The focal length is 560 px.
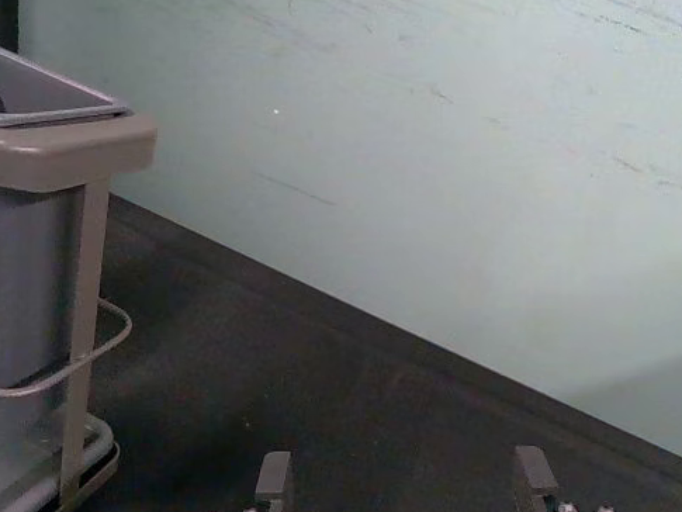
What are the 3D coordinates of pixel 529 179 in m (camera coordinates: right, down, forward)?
(0.225, -0.092, 0.653)

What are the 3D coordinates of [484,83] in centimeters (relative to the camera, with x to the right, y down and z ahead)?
(16.6, -19.9, 63.4)

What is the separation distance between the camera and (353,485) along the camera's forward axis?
293 millimetres

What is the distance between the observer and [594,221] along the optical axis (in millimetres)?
644

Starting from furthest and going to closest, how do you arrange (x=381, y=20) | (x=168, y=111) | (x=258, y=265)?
(x=168, y=111) > (x=381, y=20) > (x=258, y=265)

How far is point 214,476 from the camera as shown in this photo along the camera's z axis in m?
0.276

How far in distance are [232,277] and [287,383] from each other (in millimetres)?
119

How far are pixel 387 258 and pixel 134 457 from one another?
52.0cm

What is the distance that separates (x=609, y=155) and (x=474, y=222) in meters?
0.174

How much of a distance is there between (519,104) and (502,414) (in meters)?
0.389

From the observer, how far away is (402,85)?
666mm

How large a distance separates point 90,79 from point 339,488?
0.744 meters

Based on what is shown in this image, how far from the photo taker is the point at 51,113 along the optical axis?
15.5cm

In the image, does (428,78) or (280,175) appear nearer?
(428,78)

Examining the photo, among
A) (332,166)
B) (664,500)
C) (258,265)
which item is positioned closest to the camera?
(664,500)

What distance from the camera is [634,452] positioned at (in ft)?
1.241

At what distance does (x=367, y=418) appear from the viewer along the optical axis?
0.341m

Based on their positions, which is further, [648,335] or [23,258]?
[648,335]

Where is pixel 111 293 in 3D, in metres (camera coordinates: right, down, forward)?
(-0.157, 0.026, 0.385)

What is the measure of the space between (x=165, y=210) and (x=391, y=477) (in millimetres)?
654

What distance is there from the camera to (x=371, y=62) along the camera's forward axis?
670 mm

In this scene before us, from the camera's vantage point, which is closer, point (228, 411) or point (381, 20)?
point (228, 411)

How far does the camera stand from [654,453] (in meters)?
0.383
